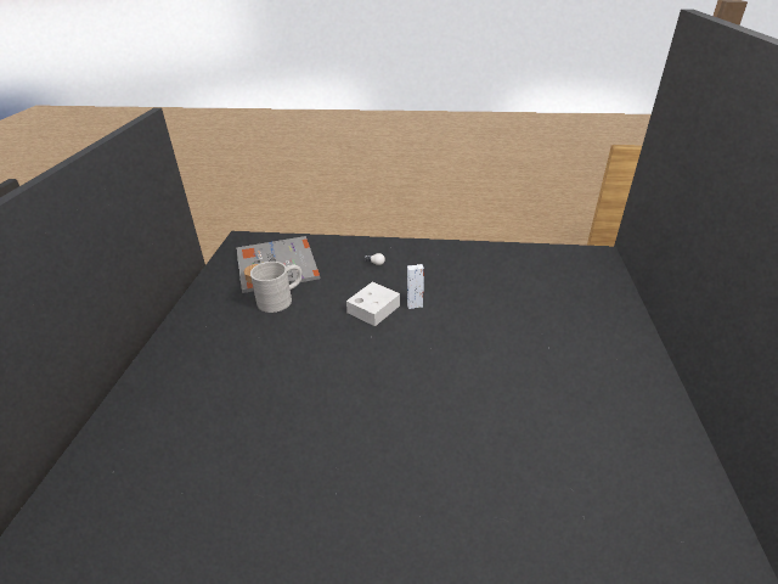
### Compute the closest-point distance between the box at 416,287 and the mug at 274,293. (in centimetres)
22.3 cm

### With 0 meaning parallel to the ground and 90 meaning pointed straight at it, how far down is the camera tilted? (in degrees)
36°

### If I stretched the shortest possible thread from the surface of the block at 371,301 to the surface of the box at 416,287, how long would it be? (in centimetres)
1.4 cm

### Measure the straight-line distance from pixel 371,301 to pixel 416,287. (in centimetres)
9.1 cm

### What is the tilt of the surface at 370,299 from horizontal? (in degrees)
2°

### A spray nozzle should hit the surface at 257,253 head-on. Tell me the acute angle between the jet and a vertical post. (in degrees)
0°

